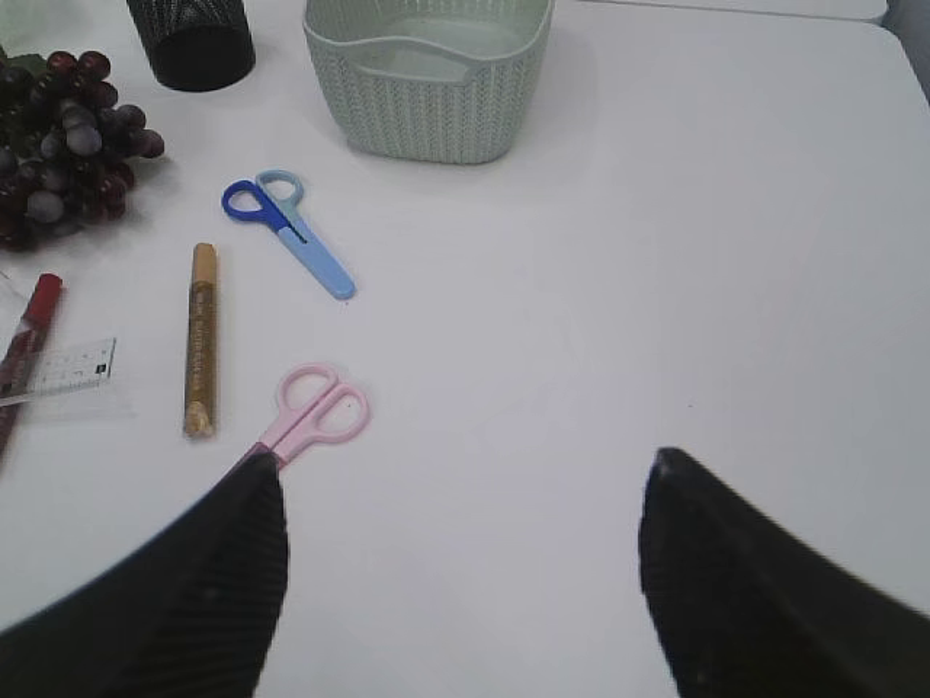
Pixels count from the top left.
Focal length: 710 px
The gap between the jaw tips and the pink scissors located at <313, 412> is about two hundred sixty-six millimetres.
